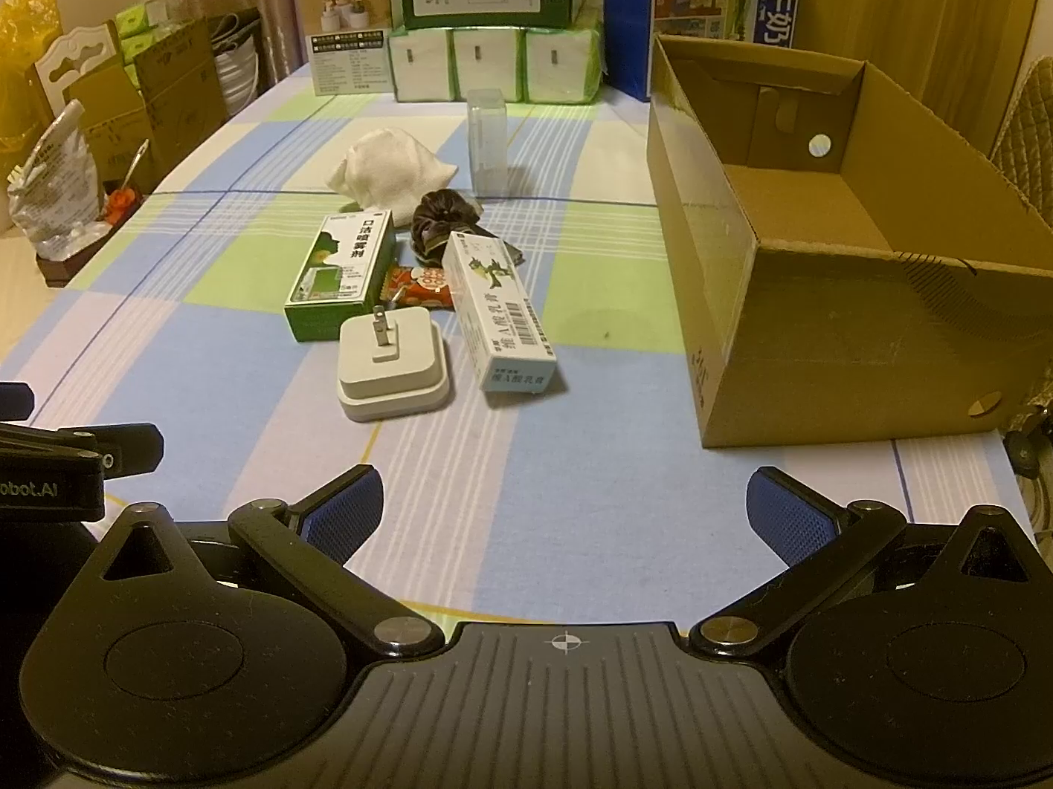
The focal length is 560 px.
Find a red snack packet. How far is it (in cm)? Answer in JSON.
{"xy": [416, 287], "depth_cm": 36.2}
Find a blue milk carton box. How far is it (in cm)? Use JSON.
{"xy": [705, 8], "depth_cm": 58.7}
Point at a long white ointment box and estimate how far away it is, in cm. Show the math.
Location: (498, 320)
Edges: (460, 324), (530, 303)
Apparent size = sqrt((530 - 460)^2 + (324 - 303)^2) = 73 px
Physical size ≈ 4.4 cm
Distance from the camera = focal length * physical size / apparent size = 560 * 4.4 / 73 = 33.8 cm
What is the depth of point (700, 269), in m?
0.299
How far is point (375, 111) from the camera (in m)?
0.631
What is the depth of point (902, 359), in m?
0.239
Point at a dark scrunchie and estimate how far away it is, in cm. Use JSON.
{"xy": [439, 216], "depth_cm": 40.5}
